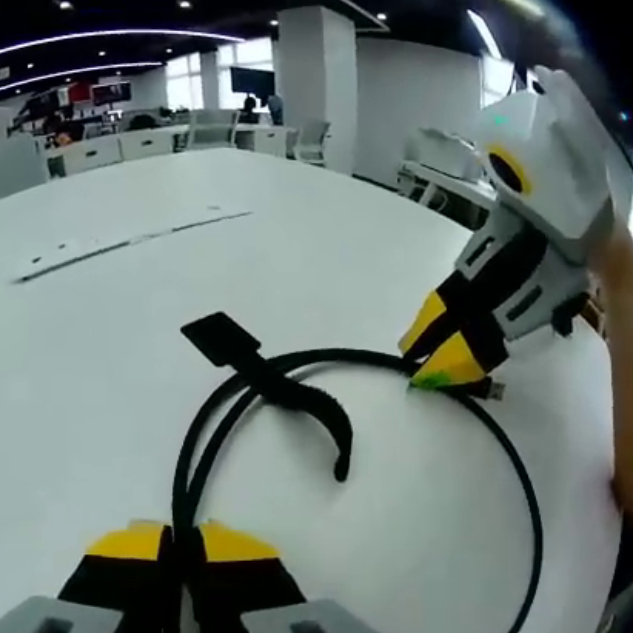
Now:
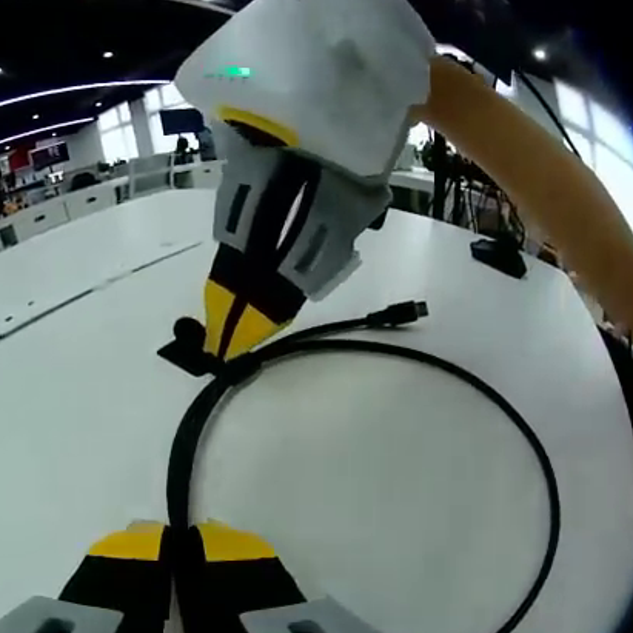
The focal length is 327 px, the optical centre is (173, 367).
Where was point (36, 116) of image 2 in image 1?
[102, 53]
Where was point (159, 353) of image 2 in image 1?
[183, 330]
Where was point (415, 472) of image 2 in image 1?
[408, 527]
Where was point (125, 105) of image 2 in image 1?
[196, 55]
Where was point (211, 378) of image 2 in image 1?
[232, 372]
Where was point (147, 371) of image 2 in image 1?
[169, 349]
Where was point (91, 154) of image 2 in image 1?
[154, 98]
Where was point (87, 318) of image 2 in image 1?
[117, 274]
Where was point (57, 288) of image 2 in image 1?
[93, 235]
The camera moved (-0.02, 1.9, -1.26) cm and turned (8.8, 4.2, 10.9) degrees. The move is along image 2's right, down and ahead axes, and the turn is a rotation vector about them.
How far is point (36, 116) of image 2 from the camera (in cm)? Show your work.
In image 1: (102, 53)
Lens distortion: too large to triangulate
Depth by eye ≈ 446.4 cm
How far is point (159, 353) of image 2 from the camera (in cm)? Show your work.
In image 1: (183, 330)
Lens distortion: small
Corrected for the turn = (183, 330) rotated by (-8.8, -4.2, -10.9) degrees = (157, 381)
Parallax in y = 381 − 353 = 28 px
Pixels from centre = 381 − 367 = 14 px
Depth = (focal length × move down − pixels from centre × move ahead) / parallax = (327 × 1.9 − 14 × (-1.26)) / 28 = (621.3 − (-17.64)) / 28 = 638.94 / 28 = 22.8 cm
